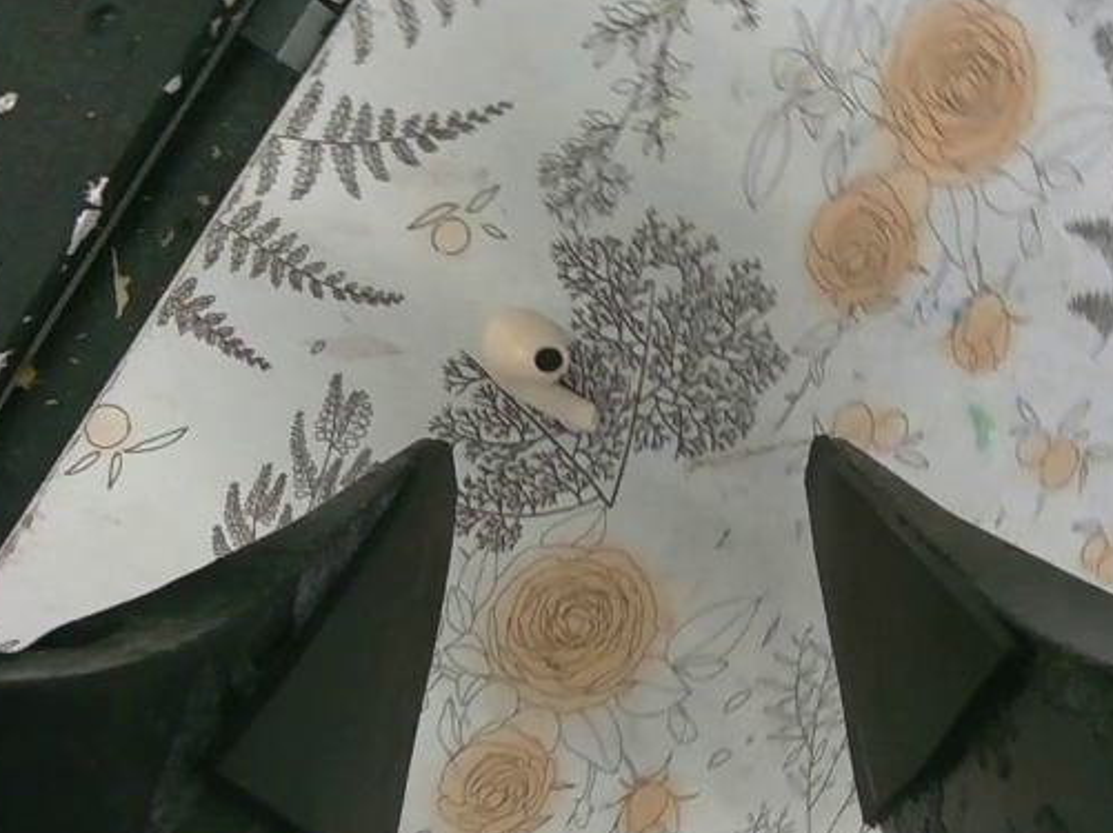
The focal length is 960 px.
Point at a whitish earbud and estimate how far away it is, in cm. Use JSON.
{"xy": [523, 345], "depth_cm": 19.7}
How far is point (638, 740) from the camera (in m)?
0.225
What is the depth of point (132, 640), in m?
0.073
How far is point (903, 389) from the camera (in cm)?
22.5
